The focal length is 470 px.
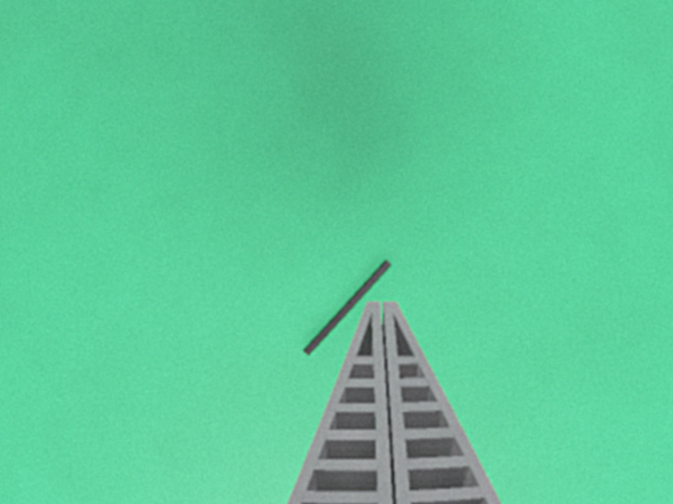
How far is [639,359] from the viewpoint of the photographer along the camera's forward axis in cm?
17.6

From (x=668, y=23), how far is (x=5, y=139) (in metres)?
0.330

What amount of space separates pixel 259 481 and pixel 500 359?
0.106m

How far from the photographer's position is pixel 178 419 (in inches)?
6.61

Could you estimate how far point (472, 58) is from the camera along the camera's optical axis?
180 mm

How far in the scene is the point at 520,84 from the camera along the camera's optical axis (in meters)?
0.180

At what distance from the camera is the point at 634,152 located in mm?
180

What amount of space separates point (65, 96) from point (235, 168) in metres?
0.086

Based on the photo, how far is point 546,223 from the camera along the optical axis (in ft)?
0.581

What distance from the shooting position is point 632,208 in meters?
0.179

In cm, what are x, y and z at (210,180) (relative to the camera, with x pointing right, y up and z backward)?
(-4.8, 2.7, -17.3)

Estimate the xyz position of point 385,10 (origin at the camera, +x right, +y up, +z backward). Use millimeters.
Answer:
(20, 101, -179)

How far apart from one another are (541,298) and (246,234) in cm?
11.8

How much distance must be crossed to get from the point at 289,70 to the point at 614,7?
0.164m

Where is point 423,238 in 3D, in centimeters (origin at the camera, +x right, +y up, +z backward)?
(3.2, 0.5, -17.5)

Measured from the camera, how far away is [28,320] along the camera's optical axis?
0.549 ft

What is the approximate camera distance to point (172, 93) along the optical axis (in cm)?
17.4
